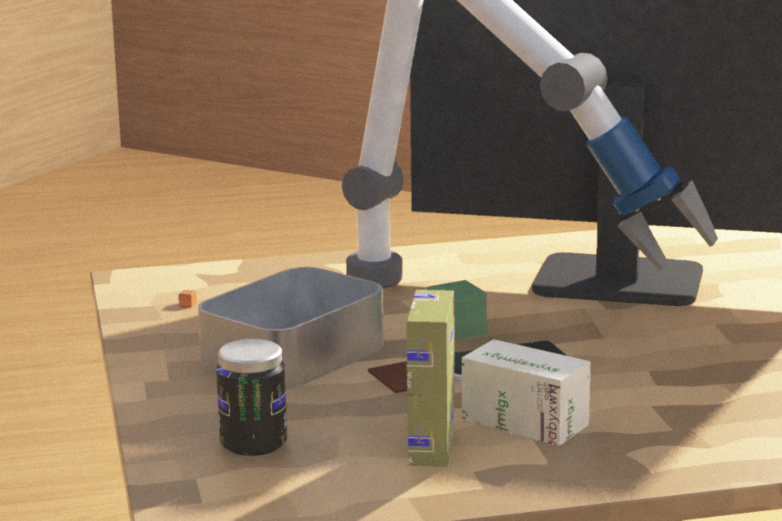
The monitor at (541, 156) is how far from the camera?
approx. 7.7 feet

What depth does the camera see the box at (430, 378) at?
approx. 5.9 feet

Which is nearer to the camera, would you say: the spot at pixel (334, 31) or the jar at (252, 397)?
the jar at (252, 397)

